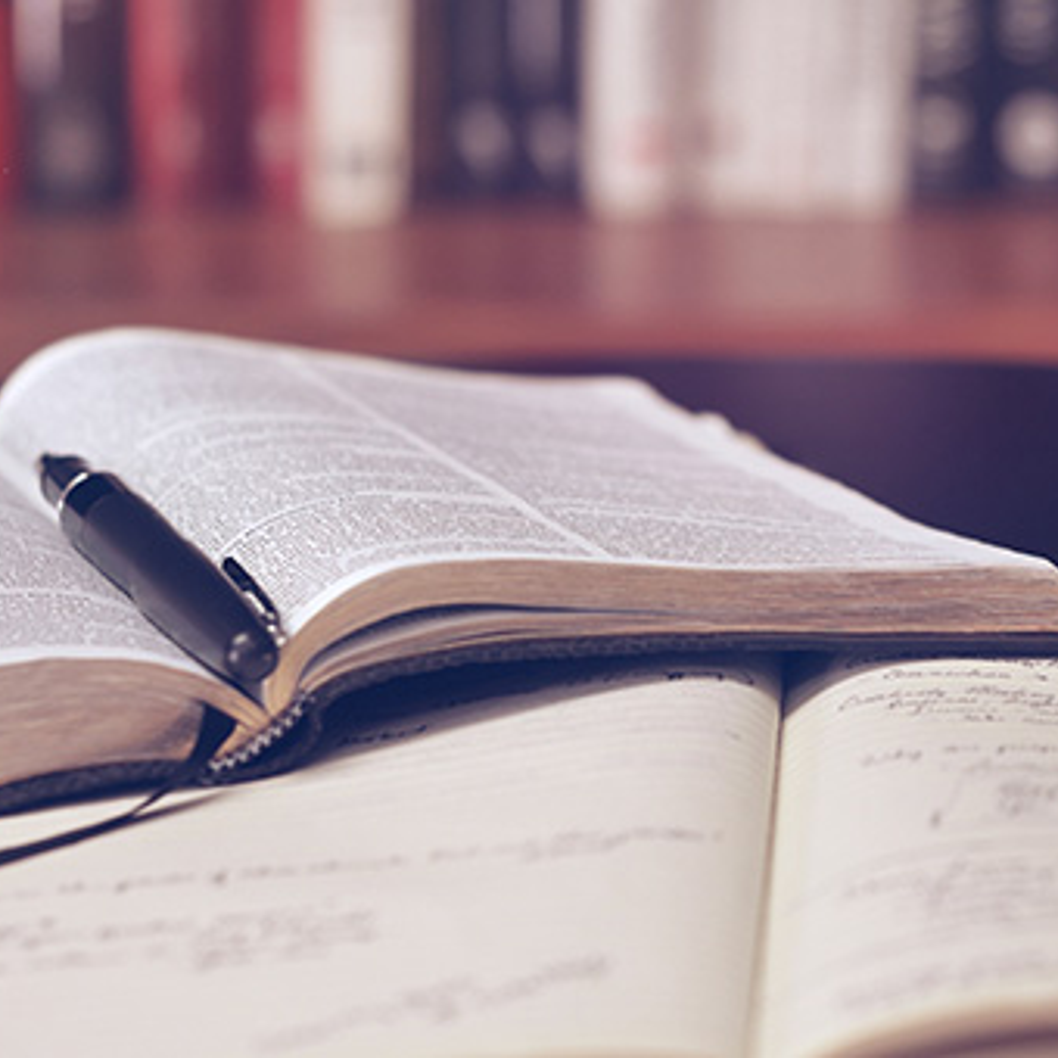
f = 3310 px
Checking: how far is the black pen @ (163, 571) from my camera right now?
52.2 centimeters

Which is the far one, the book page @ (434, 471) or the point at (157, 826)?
the book page @ (434, 471)

